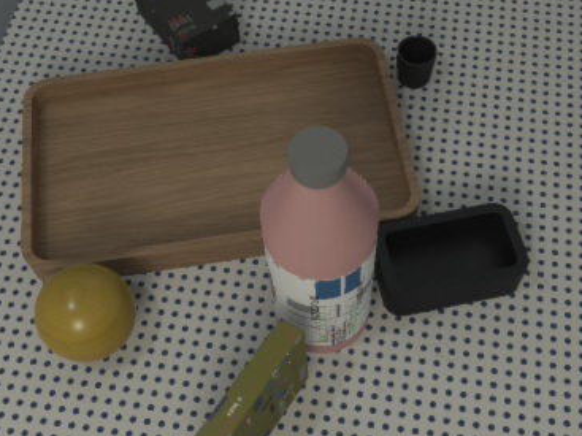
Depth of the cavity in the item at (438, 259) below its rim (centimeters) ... 2.4 cm
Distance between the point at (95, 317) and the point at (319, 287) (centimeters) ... 15.2 cm
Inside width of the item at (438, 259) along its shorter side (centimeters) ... 4.5 cm
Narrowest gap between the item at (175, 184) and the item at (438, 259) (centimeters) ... 0.5 cm
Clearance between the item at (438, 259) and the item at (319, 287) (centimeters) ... 1.0 cm
